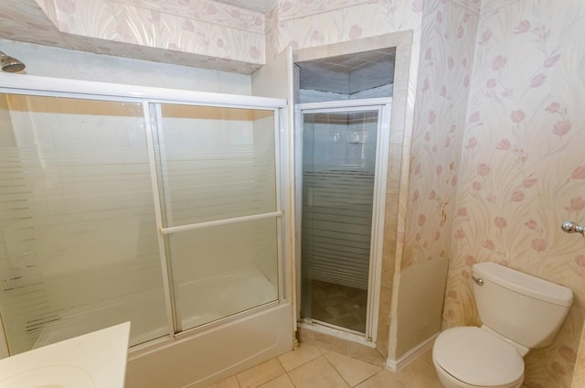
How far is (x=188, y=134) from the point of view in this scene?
5.53ft

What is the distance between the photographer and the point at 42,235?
1.31m

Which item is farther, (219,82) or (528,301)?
(219,82)

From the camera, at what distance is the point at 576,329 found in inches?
47.8

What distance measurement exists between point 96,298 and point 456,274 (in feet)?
7.63

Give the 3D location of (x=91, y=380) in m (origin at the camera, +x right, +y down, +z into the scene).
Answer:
(-0.55, 0.51, 0.67)

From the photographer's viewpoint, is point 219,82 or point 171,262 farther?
point 219,82

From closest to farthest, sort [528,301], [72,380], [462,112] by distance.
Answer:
[72,380] < [528,301] < [462,112]

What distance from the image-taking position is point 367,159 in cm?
163

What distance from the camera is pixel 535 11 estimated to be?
1226 millimetres

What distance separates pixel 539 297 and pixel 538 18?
1382 mm

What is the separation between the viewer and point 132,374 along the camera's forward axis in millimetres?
1285

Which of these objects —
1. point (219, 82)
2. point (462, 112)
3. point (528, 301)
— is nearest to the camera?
point (528, 301)

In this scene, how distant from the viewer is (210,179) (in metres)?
1.58

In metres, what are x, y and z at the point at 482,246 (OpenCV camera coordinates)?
(1.20, 0.33, 1.54)

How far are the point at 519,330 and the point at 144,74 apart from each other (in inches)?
103

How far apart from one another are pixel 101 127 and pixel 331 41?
56.5 inches

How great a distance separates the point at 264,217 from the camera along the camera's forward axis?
5.31ft

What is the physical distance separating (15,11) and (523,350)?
285cm

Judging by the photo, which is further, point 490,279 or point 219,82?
point 219,82

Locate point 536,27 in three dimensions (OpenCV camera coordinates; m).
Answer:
(1.23, -0.84, 1.23)

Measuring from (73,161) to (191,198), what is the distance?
0.63 m

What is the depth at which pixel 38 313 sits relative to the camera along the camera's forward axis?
1.30 meters
